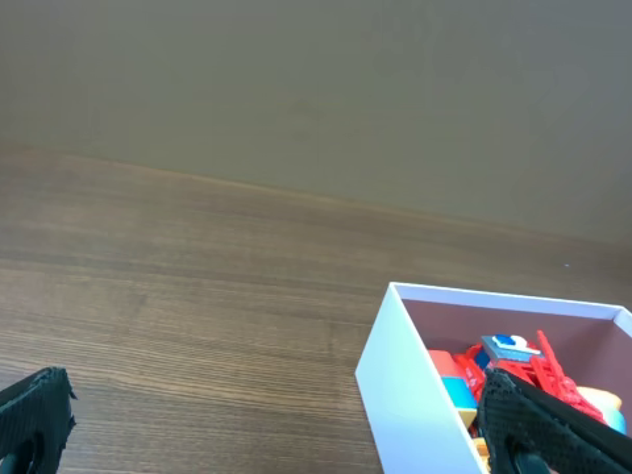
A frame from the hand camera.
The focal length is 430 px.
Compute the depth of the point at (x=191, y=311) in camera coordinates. 14.1in
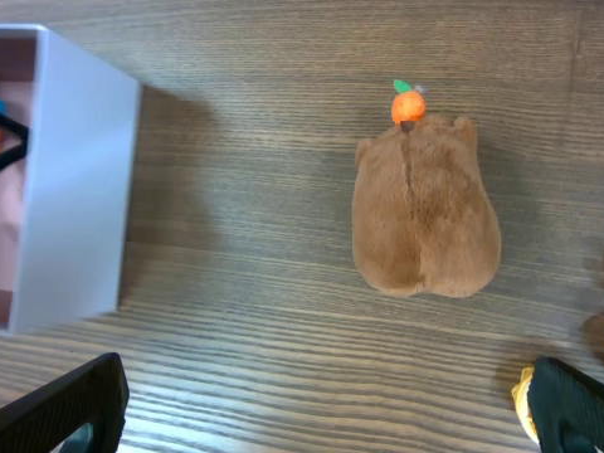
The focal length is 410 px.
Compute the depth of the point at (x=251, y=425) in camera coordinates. 12.3in
